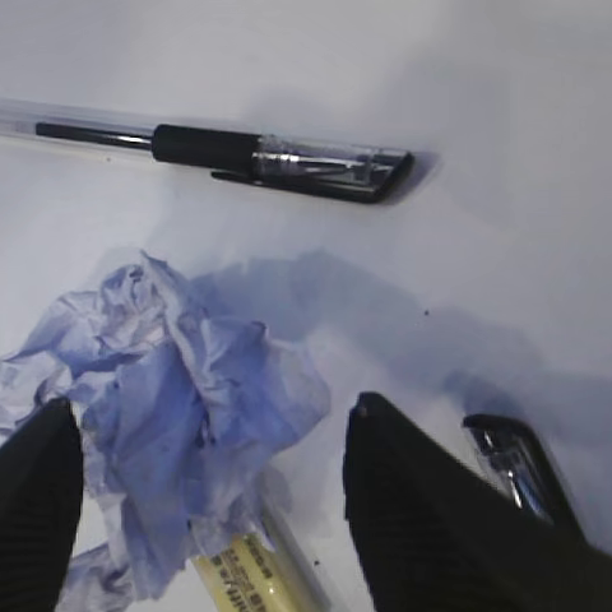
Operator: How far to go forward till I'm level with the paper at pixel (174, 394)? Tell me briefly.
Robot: 1.0cm forward.
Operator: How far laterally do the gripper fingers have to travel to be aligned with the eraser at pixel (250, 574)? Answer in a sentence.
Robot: That's 1.1cm to the right.
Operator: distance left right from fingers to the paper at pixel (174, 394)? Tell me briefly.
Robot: Roughly 0.7cm to the left for the paper at pixel (174, 394).
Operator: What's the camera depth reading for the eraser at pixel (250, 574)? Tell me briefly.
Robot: Maybe 16.0cm.
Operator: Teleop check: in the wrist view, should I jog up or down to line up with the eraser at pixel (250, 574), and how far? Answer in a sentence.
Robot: Nudge it 6.1cm down.
